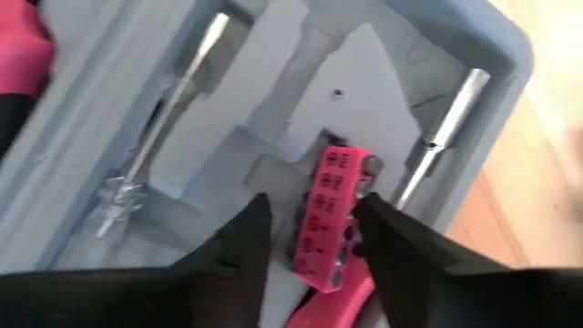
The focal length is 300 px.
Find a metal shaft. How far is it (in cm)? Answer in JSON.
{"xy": [438, 139], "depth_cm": 12.6}
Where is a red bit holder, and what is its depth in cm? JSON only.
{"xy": [349, 168], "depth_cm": 10.6}
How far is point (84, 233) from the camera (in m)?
0.10
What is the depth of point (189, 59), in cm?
10.5
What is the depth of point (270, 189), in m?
0.12
